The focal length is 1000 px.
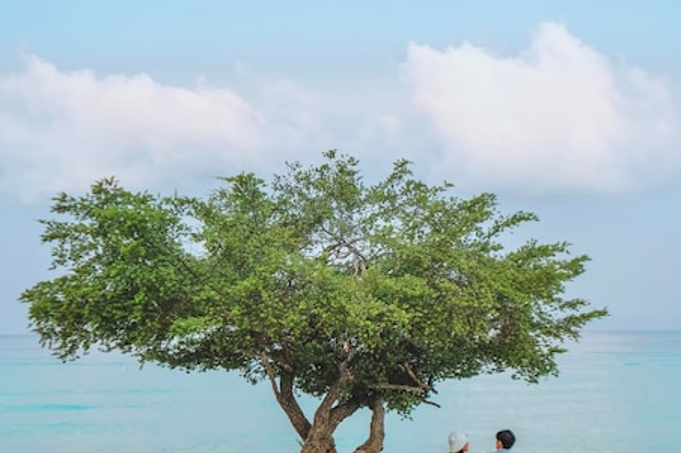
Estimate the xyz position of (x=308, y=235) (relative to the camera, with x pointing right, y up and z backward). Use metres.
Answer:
(-0.51, -0.14, -15.66)

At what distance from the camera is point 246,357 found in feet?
52.8

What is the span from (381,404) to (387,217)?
3212 mm

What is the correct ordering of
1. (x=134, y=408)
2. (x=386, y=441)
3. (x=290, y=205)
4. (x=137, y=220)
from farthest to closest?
1. (x=134, y=408)
2. (x=386, y=441)
3. (x=290, y=205)
4. (x=137, y=220)

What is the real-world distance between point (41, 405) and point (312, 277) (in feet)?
133

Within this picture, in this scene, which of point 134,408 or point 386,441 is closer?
point 386,441

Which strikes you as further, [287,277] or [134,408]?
[134,408]

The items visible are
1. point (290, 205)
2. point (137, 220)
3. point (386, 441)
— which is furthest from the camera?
point (386, 441)

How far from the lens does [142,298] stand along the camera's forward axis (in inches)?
531

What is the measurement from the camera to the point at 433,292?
1397cm

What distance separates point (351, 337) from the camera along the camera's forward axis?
50.0 ft

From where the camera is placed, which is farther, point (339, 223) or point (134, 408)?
point (134, 408)

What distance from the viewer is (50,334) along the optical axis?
1462cm

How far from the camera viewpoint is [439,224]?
15.3 metres

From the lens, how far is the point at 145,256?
13.7 metres

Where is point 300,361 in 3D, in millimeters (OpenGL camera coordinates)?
(-621, -2109, -15569)

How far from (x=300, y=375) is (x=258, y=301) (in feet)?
10.3

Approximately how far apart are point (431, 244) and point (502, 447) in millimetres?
3035

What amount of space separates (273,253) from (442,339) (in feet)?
9.33

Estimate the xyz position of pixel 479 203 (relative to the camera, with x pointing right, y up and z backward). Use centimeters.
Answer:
(219, 35, -1578)

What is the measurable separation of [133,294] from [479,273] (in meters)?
4.85

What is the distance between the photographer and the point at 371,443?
15.9 metres

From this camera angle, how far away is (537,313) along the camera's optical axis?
15611 millimetres
